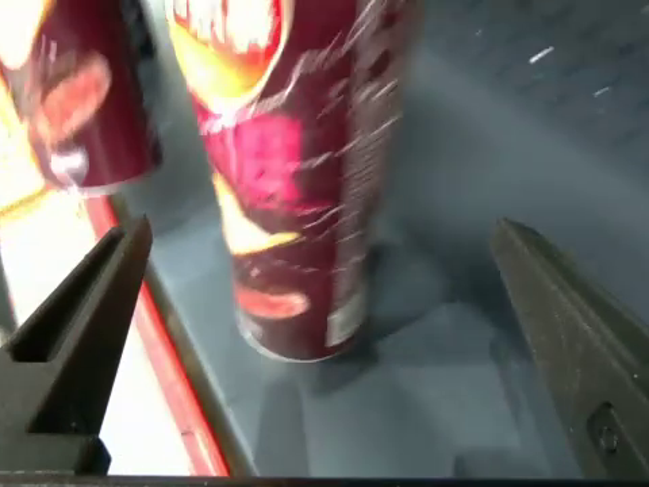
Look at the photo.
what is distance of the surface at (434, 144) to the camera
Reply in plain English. It's about 320 mm away.
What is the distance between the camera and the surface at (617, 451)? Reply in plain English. Somewhere near 80 mm.
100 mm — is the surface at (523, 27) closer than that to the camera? no
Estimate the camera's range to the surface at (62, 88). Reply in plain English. Around 200 mm.
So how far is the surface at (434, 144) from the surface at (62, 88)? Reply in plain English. My estimate is 234 mm.
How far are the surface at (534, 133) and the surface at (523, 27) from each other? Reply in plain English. 71 mm or so.
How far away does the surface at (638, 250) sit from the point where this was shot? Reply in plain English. Close to 267 mm.
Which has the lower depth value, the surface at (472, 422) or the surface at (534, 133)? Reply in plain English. It looks like the surface at (472, 422) is nearer.
